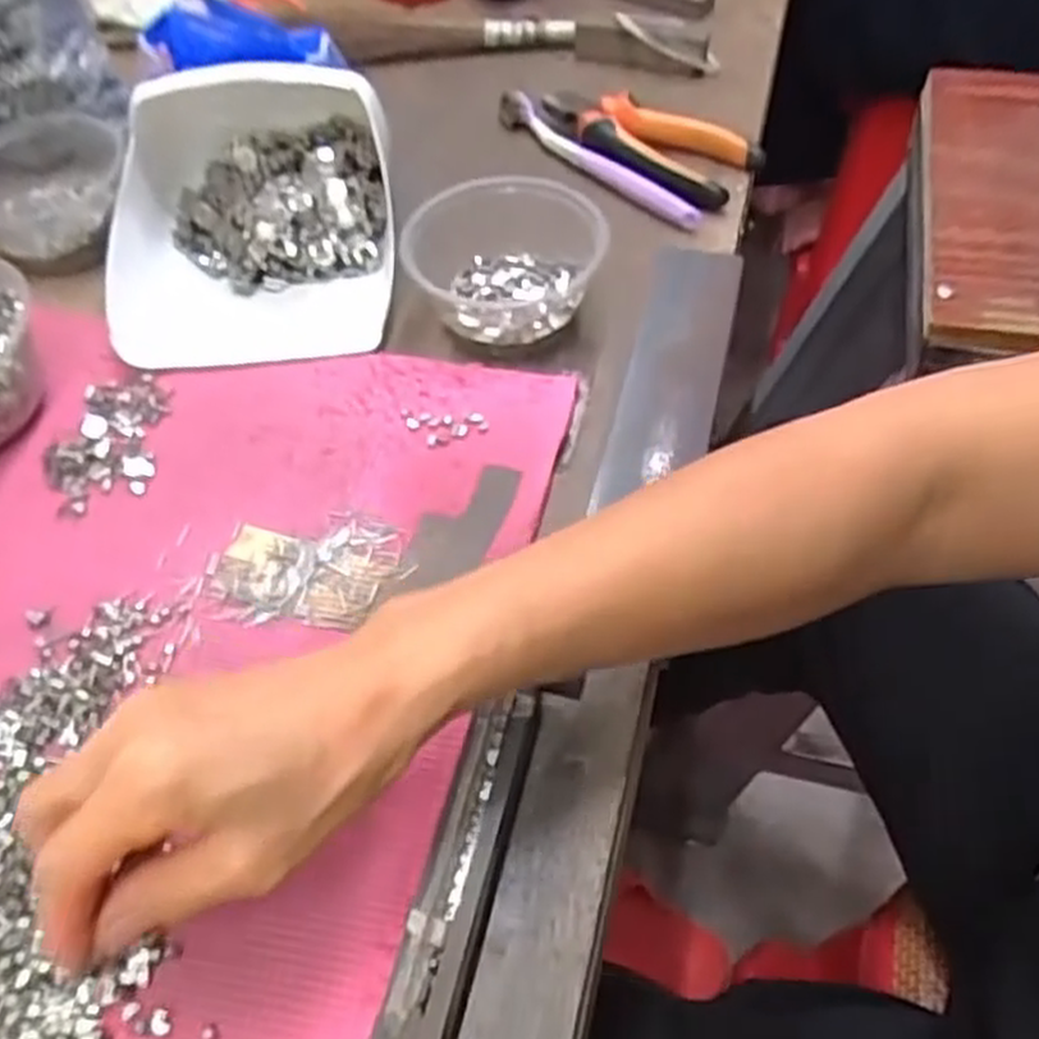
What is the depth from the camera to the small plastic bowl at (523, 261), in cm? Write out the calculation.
Edge pixels: (398, 246), (609, 246)
Physical span across the view ≈ 11.5 cm
Span in pixels = 609 - 398 = 211 px
Focal length ≈ 960 px
Depth = focal length × physical span / span in pixels = 960 × 11.5 / 211 = 52.3 cm
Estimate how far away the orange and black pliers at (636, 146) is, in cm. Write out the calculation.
Edge pixels: (538, 99), (728, 198)
Physical span across the view ≈ 13.6 cm
Span in pixels = √((728 - 538)² + (198 - 99)²) = 214 px
Depth = focal length × physical span / span in pixels = 960 × 13.6 / 214 = 61.0 cm
